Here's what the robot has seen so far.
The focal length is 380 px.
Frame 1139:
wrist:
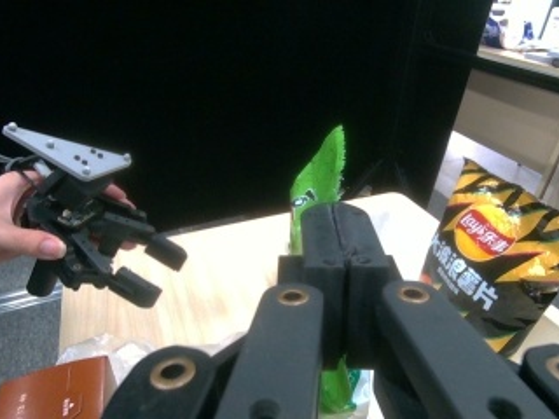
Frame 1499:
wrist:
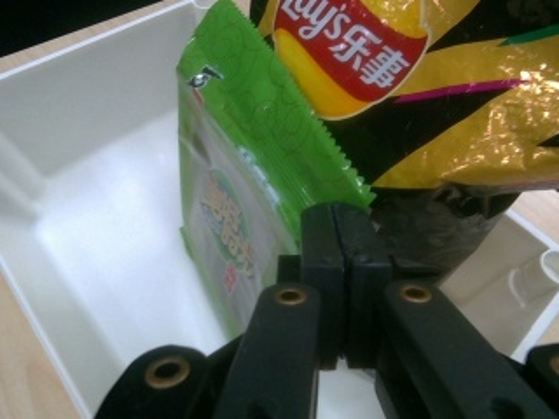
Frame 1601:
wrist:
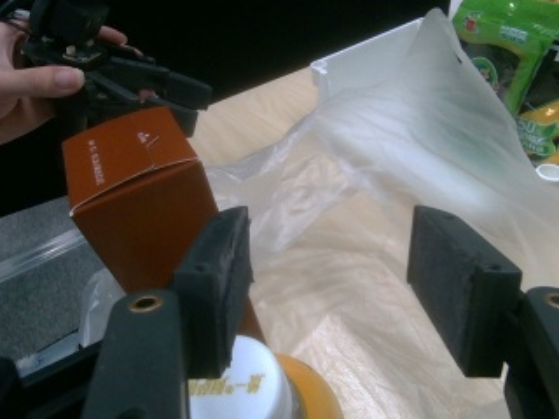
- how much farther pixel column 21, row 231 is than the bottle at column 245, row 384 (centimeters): 138
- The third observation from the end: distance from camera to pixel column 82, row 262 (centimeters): 32
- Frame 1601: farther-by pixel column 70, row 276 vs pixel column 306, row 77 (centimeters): 70
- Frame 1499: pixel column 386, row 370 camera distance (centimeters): 7
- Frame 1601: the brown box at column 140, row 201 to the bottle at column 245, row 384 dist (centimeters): 8
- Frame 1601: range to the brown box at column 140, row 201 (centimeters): 14
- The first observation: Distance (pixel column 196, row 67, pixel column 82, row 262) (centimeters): 104
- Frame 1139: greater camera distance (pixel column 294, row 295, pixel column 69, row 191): pixel column 69, row 191
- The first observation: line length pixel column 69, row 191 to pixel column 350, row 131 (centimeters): 136
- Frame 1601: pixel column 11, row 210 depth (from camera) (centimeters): 137
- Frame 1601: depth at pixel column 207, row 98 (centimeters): 36
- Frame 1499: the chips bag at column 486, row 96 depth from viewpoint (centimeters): 9
